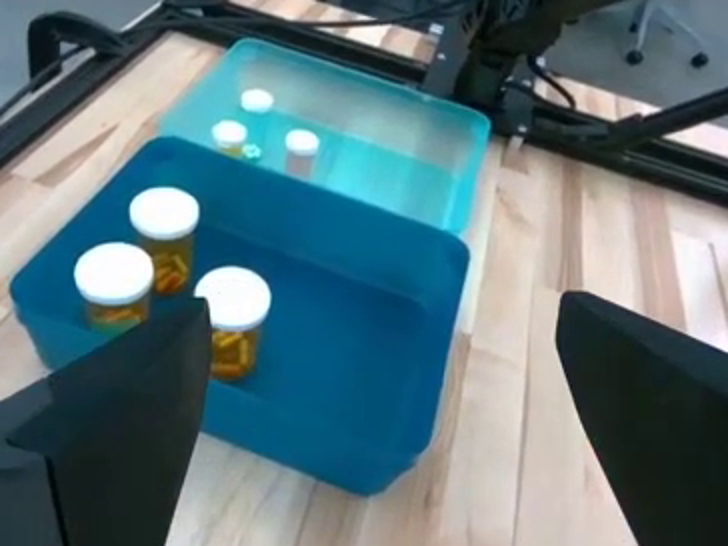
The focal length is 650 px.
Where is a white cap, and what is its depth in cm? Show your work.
Pixel: (113, 273)
Endpoints: (75, 274), (153, 274)
Apparent size = 153 − 75 = 78 px
Actual size ≈ 4.5 cm
Distance from the camera = focal length × actual size ÷ apparent size = 650 × 4.5 ÷ 78 = 37.5 cm
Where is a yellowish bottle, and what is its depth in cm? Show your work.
Pixel: (163, 207)
Endpoints: (165, 189), (165, 293)
Apparent size = 293 − 189 = 104 px
Actual size ≈ 7.7 cm
Distance from the camera = focal length × actual size ÷ apparent size = 650 × 7.7 ÷ 104 = 48.1 cm
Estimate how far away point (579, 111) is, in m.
0.801
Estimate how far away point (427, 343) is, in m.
0.478
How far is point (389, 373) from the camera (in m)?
0.460
